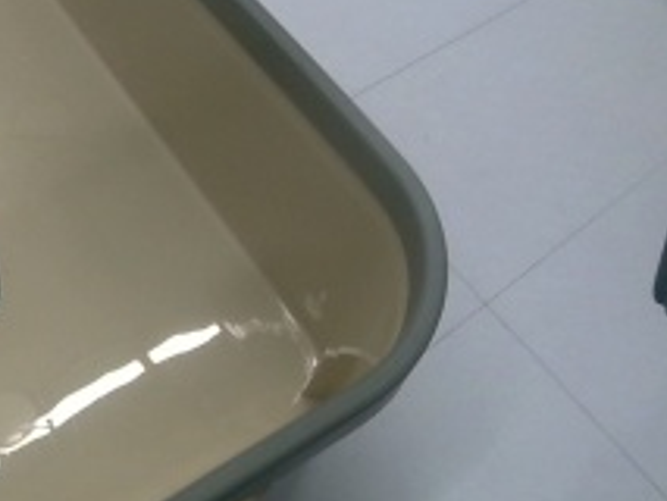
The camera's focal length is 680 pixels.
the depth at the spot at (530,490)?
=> Maybe 8.0 inches.
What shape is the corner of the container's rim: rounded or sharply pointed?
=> Rounded
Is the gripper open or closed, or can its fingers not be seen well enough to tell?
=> Can't tell from this view
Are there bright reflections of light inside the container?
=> Yes
